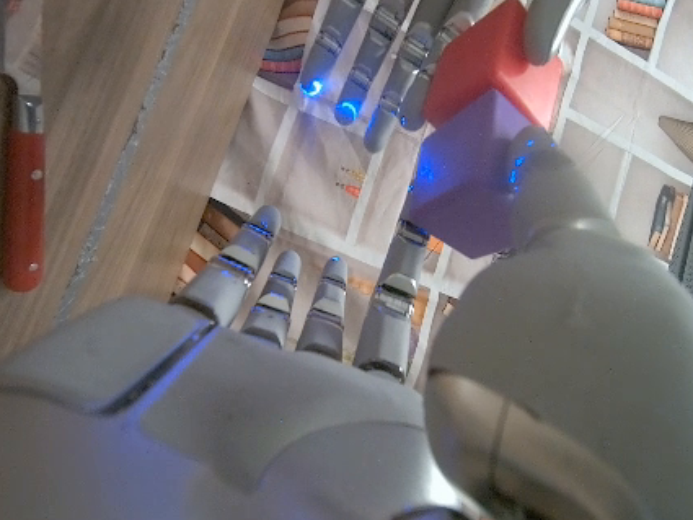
I'd like to know which is nearer the camera: the spot at (413, 111) or the spot at (400, 145).
Answer: Going with the spot at (413, 111).
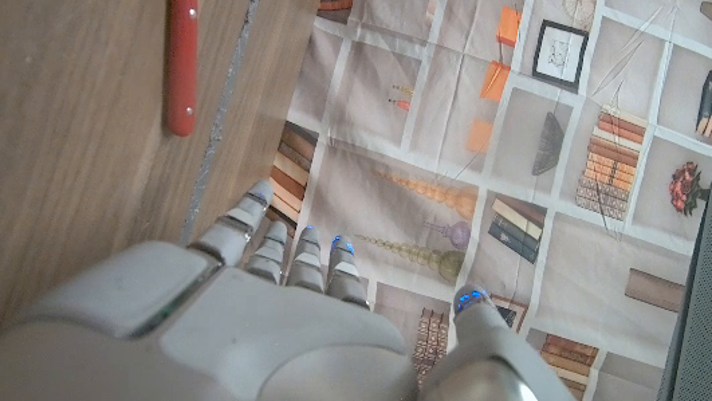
I'd like to know which is nearer the camera: the spot at (43, 200) or the spot at (534, 306).
Answer: Going with the spot at (43, 200).
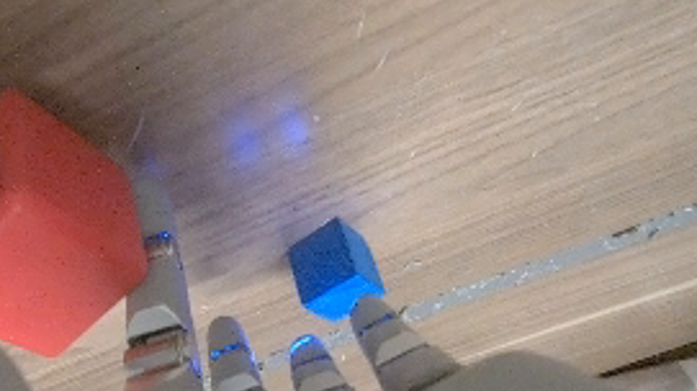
I'd like to know which is nearer the camera: the spot at (276, 171) or the spot at (538, 271).
Answer: Going with the spot at (276, 171).
